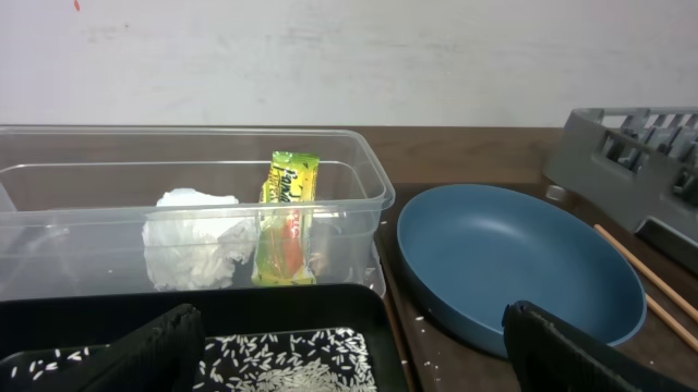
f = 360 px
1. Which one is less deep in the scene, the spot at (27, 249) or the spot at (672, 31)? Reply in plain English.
That would be the spot at (27, 249).
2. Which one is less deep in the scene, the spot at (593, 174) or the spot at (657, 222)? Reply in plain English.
That would be the spot at (657, 222).
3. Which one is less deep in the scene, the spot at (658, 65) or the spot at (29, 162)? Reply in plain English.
That would be the spot at (29, 162).
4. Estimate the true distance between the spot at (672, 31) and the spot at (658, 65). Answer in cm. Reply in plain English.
Around 6.1 centimeters.
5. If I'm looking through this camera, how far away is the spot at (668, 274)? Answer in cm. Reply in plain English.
Around 36.5 centimeters.
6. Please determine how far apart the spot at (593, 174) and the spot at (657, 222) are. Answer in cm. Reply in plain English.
Close to 9.3 centimeters.
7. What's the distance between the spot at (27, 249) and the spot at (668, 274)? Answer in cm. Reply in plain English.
Close to 55.0 centimeters.
